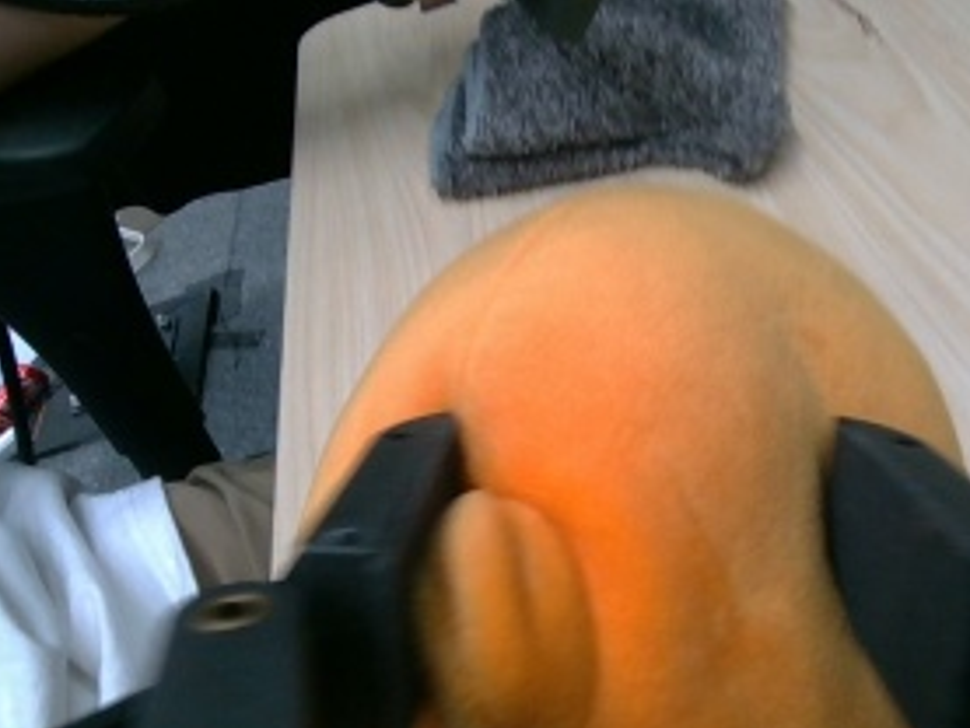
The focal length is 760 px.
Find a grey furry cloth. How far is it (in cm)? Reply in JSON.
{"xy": [614, 82], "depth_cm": 28.3}
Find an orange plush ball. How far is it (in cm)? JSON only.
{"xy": [649, 488], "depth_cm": 8.5}
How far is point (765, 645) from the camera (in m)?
0.084
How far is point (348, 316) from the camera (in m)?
0.286
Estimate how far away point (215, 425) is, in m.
1.227
